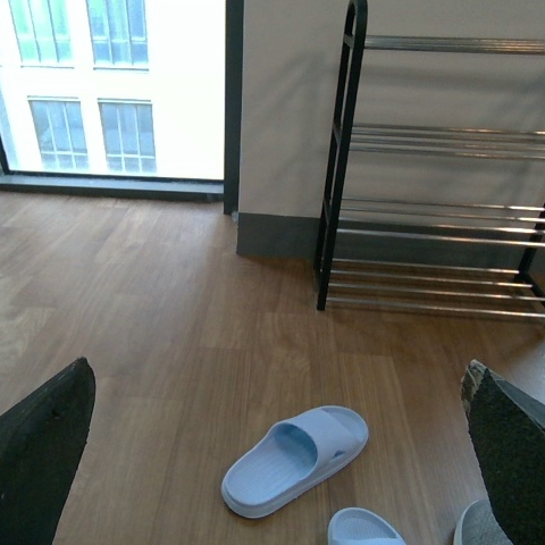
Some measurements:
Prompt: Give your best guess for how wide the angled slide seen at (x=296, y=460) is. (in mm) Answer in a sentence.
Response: To grasp the angled slide seen at (x=296, y=460), the gripper must open about 97 millimetres.

